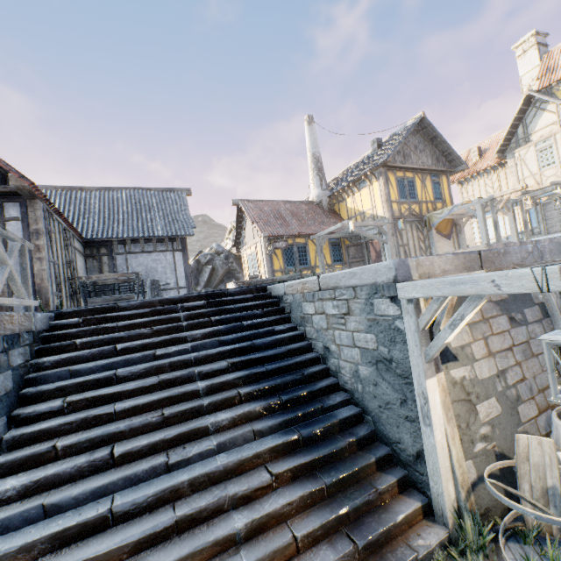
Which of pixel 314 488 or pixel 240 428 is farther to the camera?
pixel 240 428

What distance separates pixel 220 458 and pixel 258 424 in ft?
2.13

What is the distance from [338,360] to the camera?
475 cm

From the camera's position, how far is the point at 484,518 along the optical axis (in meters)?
3.28

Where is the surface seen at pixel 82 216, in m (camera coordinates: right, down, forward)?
(-8.46, -2.76, 12.01)

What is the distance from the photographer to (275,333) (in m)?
5.74

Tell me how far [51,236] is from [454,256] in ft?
31.0

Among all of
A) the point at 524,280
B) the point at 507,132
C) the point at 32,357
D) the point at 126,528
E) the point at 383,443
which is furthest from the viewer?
the point at 507,132

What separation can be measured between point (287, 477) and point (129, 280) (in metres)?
9.27

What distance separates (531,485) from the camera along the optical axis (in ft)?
10.4

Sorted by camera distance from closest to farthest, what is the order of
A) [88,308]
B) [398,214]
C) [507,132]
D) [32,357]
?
[32,357] → [88,308] → [398,214] → [507,132]

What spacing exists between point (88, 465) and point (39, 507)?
486 mm

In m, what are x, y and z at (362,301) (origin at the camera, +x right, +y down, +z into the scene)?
(1.19, 0.30, 4.06)

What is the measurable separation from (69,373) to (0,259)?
1.86 meters

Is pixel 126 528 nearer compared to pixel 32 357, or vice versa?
pixel 126 528

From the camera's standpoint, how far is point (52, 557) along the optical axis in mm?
2625

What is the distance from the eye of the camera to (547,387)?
4406 millimetres

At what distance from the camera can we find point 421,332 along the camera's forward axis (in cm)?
326

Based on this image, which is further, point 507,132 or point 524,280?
point 507,132

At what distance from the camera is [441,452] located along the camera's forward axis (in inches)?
126

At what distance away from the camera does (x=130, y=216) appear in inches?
503

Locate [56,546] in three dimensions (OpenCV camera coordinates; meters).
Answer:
(-2.15, 2.56, 2.70)

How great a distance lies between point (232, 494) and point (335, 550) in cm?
120
